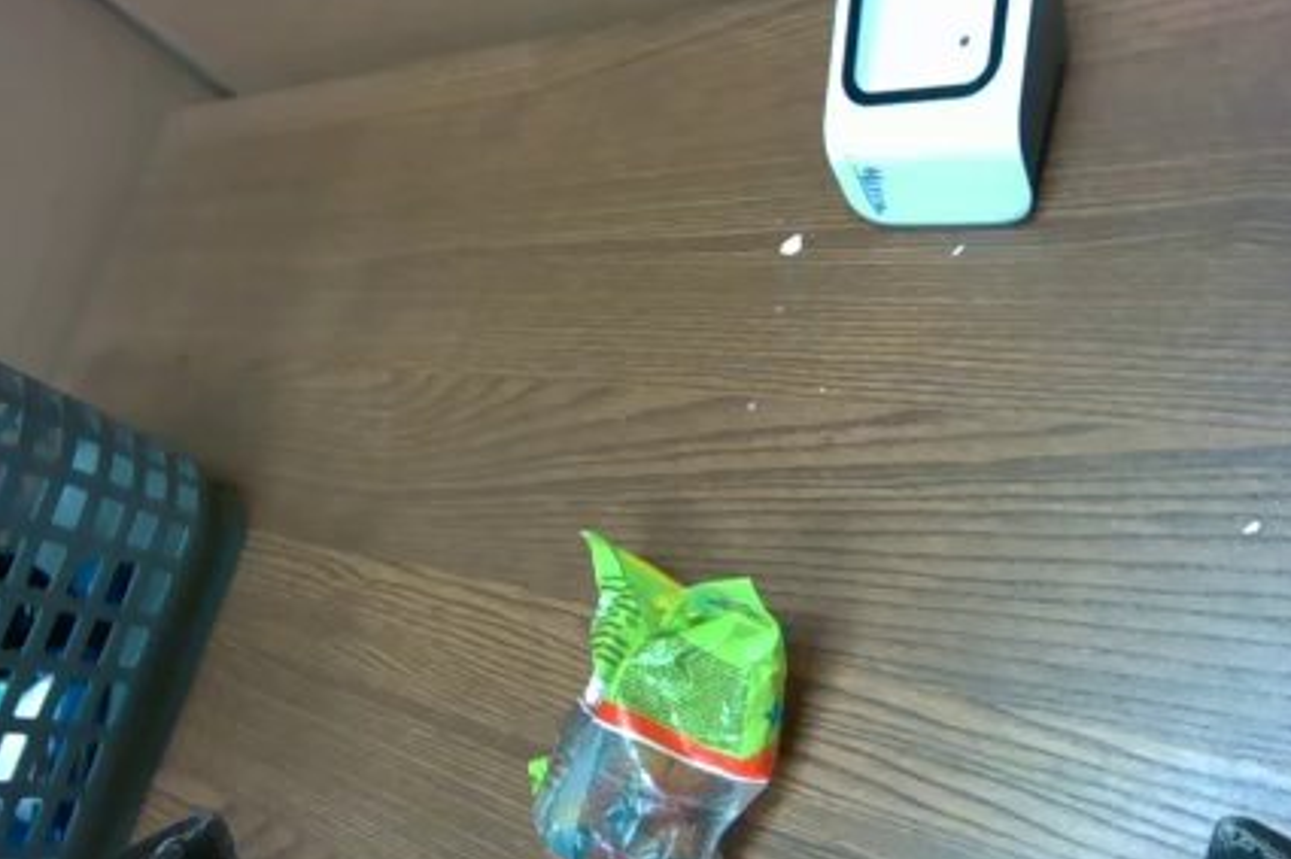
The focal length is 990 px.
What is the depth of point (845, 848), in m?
0.399
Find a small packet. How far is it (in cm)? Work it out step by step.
Pixel: (651, 775)
Edge pixels: (565, 721), (772, 770)
Apparent size = sqrt((772 - 565)^2 + (770 - 721)^2) = 213 px
True size: about 9.2 cm
Depth = focal length * true size / apparent size = 990 * 9.2 / 213 = 42.8 cm
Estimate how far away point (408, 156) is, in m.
0.716
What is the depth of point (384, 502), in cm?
60.9
